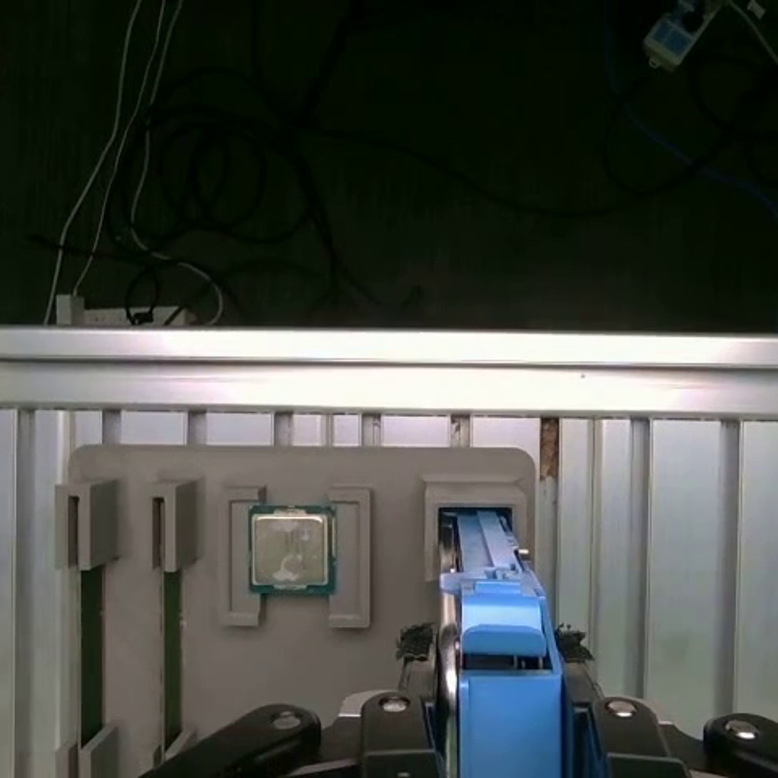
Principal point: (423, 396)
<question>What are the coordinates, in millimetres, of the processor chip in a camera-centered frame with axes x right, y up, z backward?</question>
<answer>(-55, -63, -269)</answer>
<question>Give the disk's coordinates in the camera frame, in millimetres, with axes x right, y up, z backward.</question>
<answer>(16, -51, -134)</answer>
